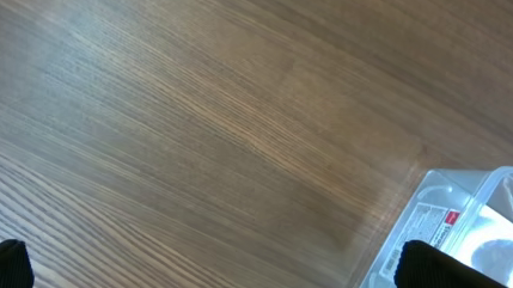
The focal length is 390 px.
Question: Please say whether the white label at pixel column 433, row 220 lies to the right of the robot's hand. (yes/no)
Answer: Yes.

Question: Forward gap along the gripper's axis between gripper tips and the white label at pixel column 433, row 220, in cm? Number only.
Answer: 20.3

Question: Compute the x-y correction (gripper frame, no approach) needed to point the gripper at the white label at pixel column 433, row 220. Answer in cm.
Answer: right: 19.6, down: 16.1

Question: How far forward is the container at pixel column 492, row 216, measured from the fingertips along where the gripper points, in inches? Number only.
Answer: 10.1

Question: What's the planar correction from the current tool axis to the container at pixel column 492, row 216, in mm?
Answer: right: 295, down: 200

